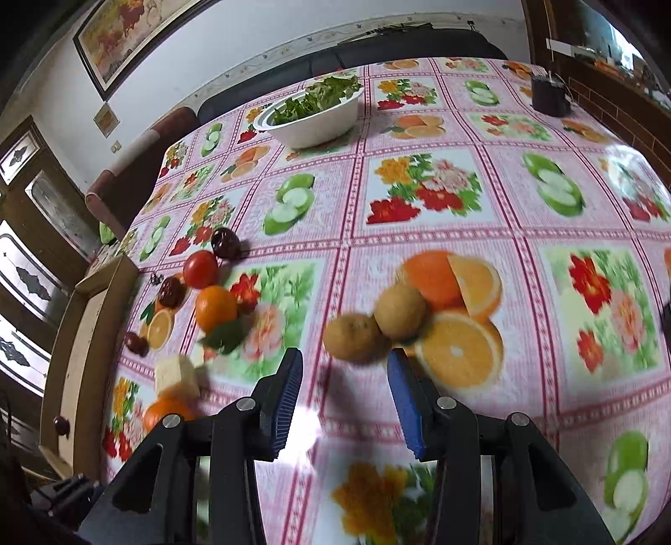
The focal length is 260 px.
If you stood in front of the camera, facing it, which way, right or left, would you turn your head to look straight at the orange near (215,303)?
Right

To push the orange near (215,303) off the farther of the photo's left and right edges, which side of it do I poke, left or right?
Left

